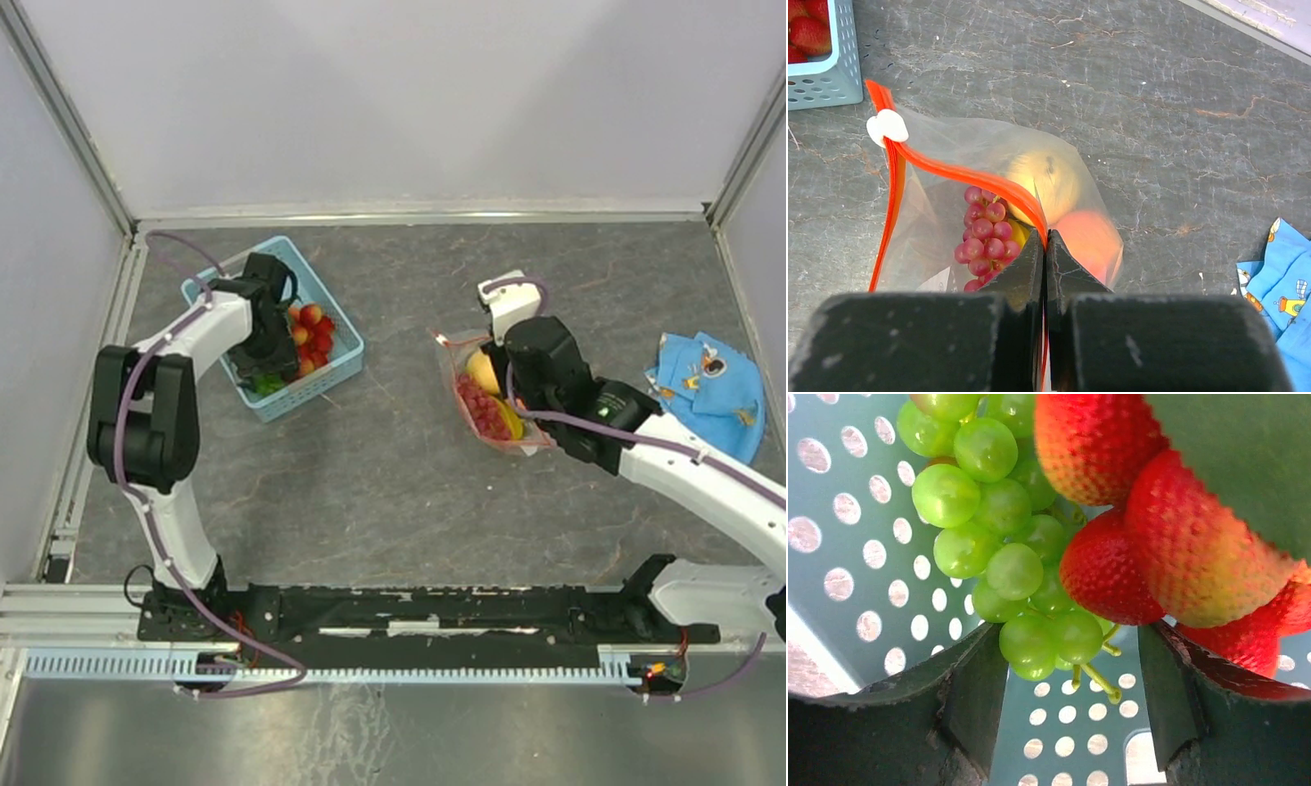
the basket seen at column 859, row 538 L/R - Left
